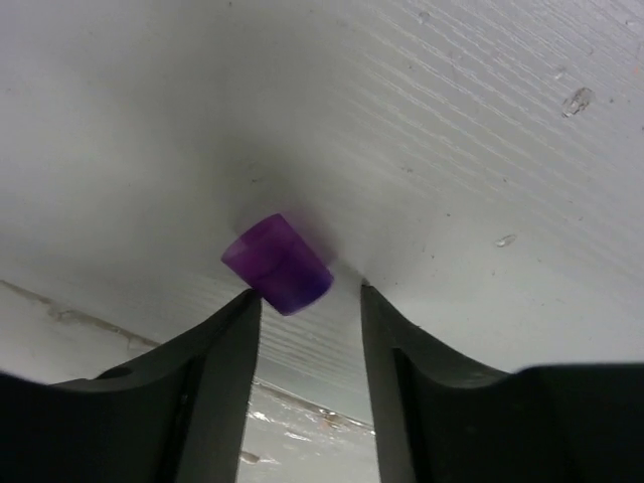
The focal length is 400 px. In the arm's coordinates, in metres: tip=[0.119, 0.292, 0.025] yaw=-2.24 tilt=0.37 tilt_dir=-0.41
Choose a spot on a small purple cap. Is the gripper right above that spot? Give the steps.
Small purple cap: pixel (278, 264)
Where the gripper would land: (310, 295)
Error right in the picture ≈ -0.009 m
Error up in the picture ≈ 0.020 m
Picture right, in the arm's axes = (cos(yaw), sin(yaw)) = (cos(-2.24), sin(-2.24)) = (-0.620, -0.784)
Picture up, in the arm's axes = (-sin(yaw), cos(yaw)) = (0.784, -0.620)
Move = error right × picture right + error up × picture up = -0.009 × (-0.620, -0.784) + 0.020 × (0.784, -0.620) = (0.021, -0.005) m
Target = tip + move = (0.119, 0.292) + (0.021, -0.005) = (0.140, 0.287) m
Length of the move = √(0.021² + (-0.005)²) = 0.022 m
Lined up (within 0.02 m)? 0.022 ≥ 0.02, so no
